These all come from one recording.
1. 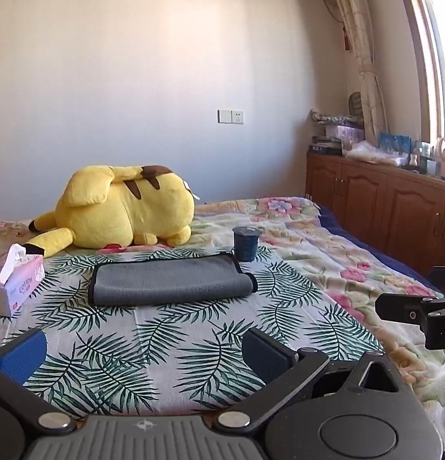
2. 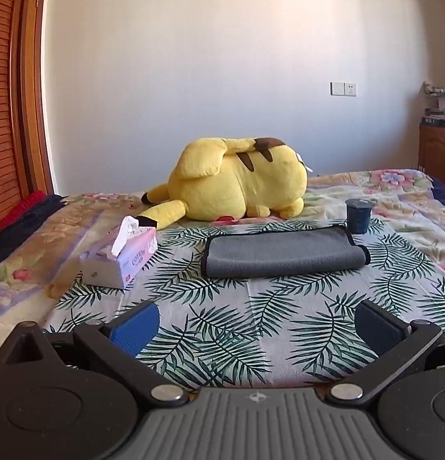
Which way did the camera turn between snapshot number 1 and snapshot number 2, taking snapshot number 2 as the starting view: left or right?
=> right
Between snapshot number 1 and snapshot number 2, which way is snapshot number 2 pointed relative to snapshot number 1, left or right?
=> left
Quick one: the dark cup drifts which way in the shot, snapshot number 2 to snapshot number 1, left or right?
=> left
